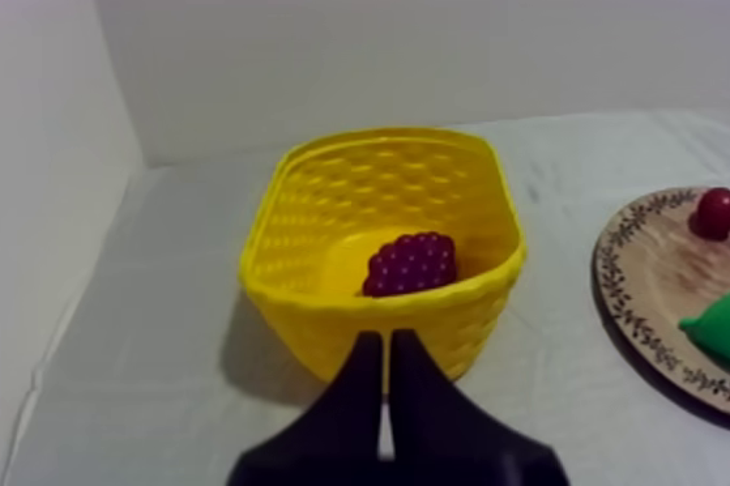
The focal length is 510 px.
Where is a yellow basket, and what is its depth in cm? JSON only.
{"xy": [376, 184], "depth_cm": 50.4}
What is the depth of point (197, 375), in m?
0.404
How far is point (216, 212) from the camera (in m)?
0.609
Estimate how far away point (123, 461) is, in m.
0.337
